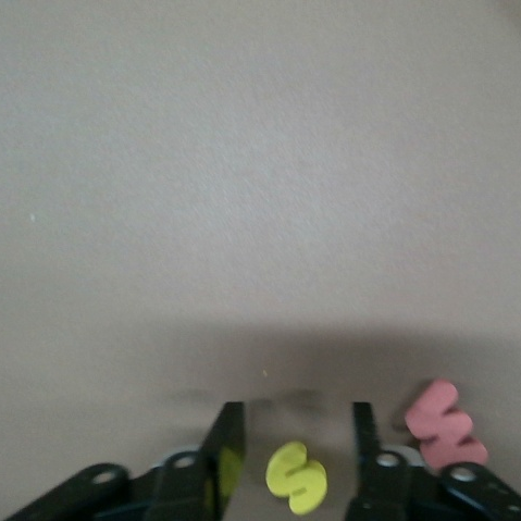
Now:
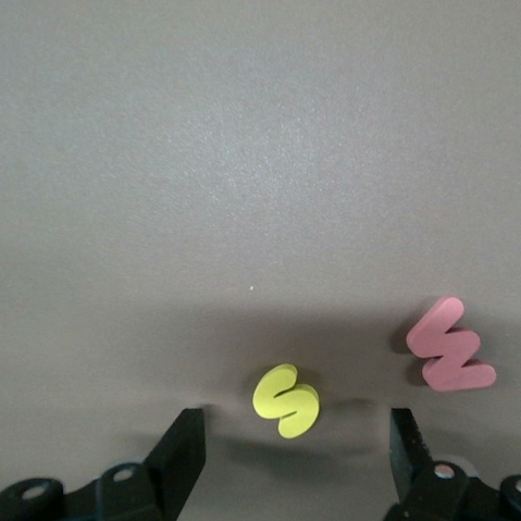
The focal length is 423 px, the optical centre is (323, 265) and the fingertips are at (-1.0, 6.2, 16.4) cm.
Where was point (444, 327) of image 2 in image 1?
[439, 411]
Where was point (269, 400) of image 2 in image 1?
[281, 479]
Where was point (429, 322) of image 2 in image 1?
[426, 405]
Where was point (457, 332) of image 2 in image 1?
[451, 414]
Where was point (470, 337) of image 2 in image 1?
[463, 420]
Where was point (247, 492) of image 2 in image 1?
out of view
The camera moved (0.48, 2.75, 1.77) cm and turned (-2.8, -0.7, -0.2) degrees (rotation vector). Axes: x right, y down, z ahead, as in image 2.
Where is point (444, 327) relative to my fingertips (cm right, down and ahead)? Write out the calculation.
Same point in image 1: (439, 411)
Lens distortion: small
With the camera's turn undone = (439, 411) rotated by (2.8, 0.7, 0.2) degrees = (442, 389)
Shift in y = 389 - 327 = 62 px
Pixels from centre = 389 - 265 = 124 px
Depth = (focal length × move down - pixels from centre × move ahead) / shift = (423 × 2.75 - 124 × 1.77) / 62 = (1163.25 - 219.48) / 62 = 943.77 / 62 = 15.2 cm
Right of the camera = (x - centre x) × depth / focal length = (444 - 323) × 15.2 / 423 = 4.3 cm
Down from the camera = (y - centre y) × depth / focal length = (327 - 265) × 15.2 / 423 = 2.2 cm
Offset = (right, down, depth) - fingertips = (4.3, 2.2, 15.2) - (-1.0, 6.2, 16.4) = (5.3, -4.0, -1.2) cm
If I closed now, would that point be between the fingertips? no
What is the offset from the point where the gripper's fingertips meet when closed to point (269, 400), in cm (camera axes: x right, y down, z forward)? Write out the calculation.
Same point in image 1: (281, 479)
Lens distortion: small
With the camera's turn undone = (281, 479) rotated by (2.8, 0.7, 0.2) degrees = (286, 453)
Shift in y = 453 - 400 = 53 px
Pixels from centre = 453 - 265 = 188 px
Depth = (focal length × move down - pixels from centre × move ahead) / shift = (423 × 2.75 - 188 × 1.77) / 53 = (1163.25 - 332.76) / 53 = 830.49 / 53 = 15.7 cm
Right of the camera = (x - centre x) × depth / focal length = (269 - 323) × 15.7 / 423 = -2.0 cm
Down from the camera = (y - centre y) × depth / focal length = (400 - 265) × 15.7 / 423 = 5.0 cm
Offset = (right, down, depth) - fingertips = (-2.0, 5.0, 15.7) - (-1.0, 6.2, 16.4) = (-1.0, -1.2, -0.7) cm
If I closed now, would that point be between the fingertips? maybe
